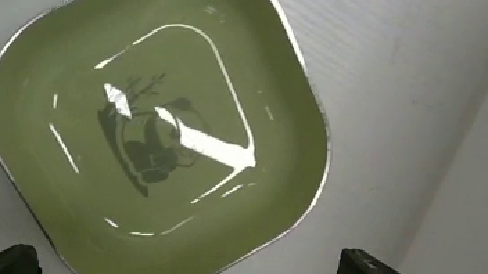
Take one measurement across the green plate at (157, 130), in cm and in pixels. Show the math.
Real size ≈ 14.3 cm
Edges: (24, 198), (300, 56)
Size in pixels = √((300 - 24)² + (198 - 56)²) = 310 px
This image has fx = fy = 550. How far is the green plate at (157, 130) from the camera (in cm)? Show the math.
Depth = focal length × real size / size in pixels = 550 × 14.3 / 310 = 25.4 cm
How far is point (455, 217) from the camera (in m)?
0.293
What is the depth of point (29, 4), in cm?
25.5
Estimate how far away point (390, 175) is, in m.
0.317
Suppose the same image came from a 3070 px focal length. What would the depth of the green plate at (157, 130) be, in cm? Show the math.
Depth = focal length × real size / size in pixels = 3070 × 14.3 / 310 = 141.6 cm
